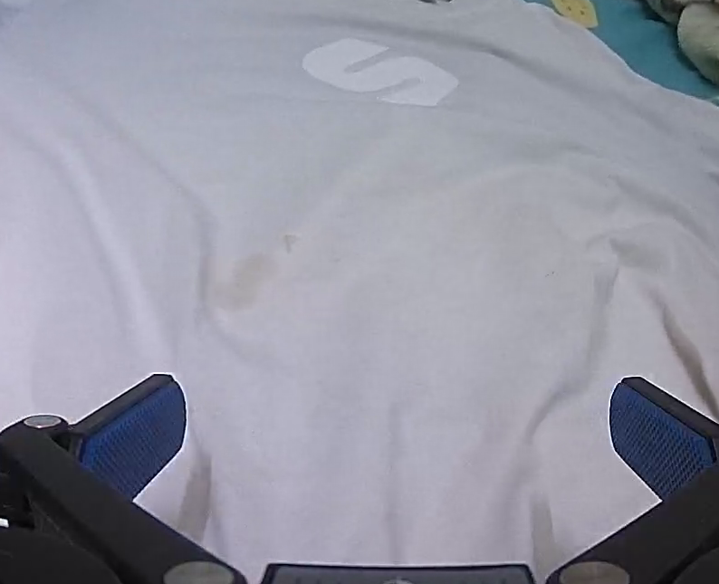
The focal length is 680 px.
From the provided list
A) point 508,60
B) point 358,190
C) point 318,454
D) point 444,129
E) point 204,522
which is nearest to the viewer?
point 204,522

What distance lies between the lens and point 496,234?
0.335m

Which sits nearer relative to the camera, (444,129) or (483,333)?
(483,333)

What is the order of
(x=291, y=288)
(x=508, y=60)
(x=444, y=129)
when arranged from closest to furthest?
(x=291, y=288) → (x=444, y=129) → (x=508, y=60)

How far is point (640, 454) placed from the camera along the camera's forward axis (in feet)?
0.402

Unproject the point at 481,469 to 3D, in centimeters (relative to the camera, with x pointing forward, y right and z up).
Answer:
(23.3, 4.2, -6.4)

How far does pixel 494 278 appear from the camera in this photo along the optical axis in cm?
31.2

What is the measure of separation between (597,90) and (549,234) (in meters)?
0.201

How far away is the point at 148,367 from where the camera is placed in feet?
0.790

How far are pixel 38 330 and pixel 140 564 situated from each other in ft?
0.669

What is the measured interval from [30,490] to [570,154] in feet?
1.245

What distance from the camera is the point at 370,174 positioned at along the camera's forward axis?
34.7 cm

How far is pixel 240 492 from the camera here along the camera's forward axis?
0.701 feet

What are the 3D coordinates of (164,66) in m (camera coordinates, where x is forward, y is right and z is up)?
(0.368, -0.116, 0.129)

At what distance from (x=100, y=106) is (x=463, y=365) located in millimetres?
229

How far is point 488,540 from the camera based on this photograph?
0.698ft

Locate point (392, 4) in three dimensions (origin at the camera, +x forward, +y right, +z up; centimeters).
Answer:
(48.8, 2.4, 22.0)

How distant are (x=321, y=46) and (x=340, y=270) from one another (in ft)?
0.655

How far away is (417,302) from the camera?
293mm

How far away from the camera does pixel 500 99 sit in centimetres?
42.9

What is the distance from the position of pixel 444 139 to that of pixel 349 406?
194 mm

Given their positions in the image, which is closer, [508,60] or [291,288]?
[291,288]

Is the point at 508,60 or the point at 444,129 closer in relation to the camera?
the point at 444,129
